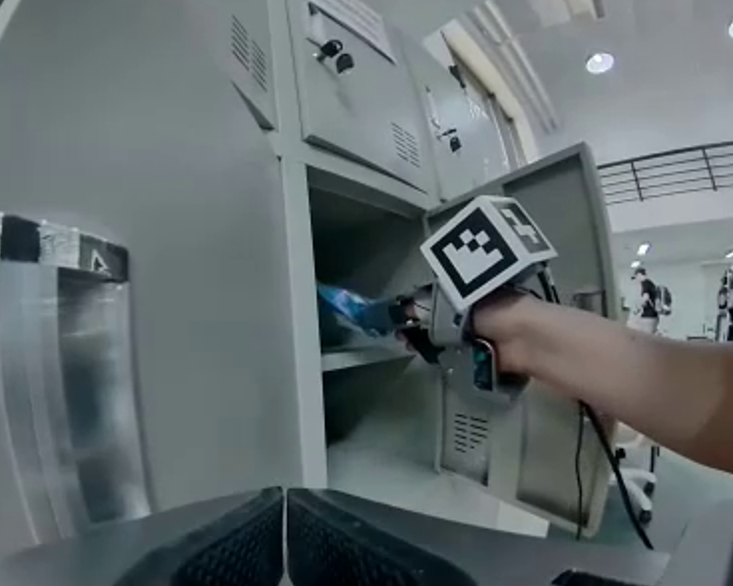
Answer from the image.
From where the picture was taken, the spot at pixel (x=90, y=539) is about 3.9 cm away.
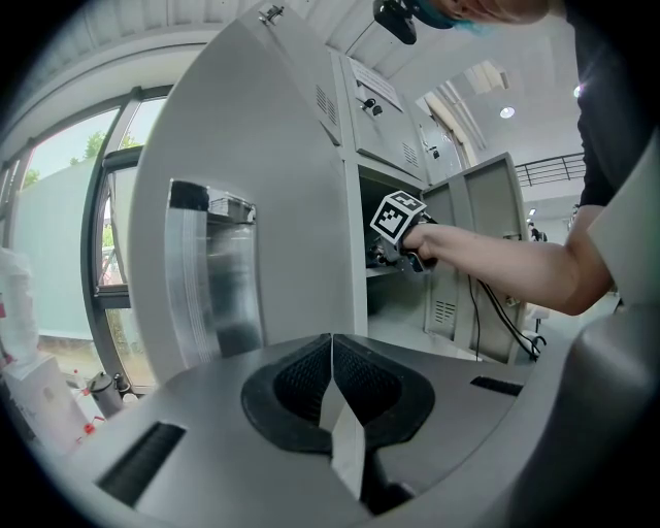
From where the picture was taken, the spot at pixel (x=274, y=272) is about 8.9 cm away.
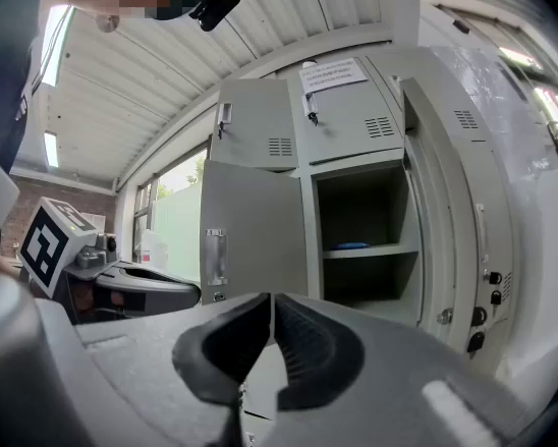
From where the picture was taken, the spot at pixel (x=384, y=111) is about 33.7 cm away.
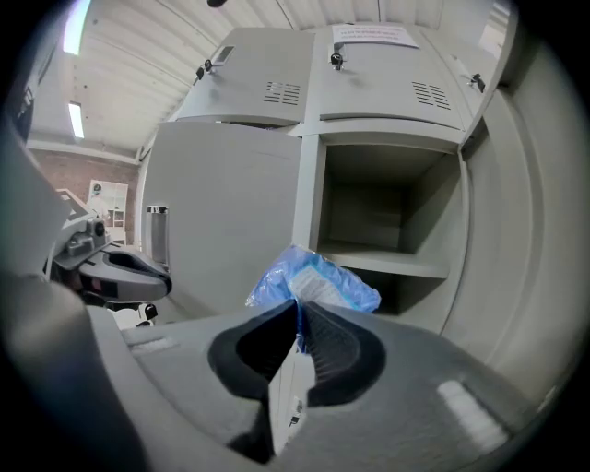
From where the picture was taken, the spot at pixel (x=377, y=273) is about 54.5 cm away.
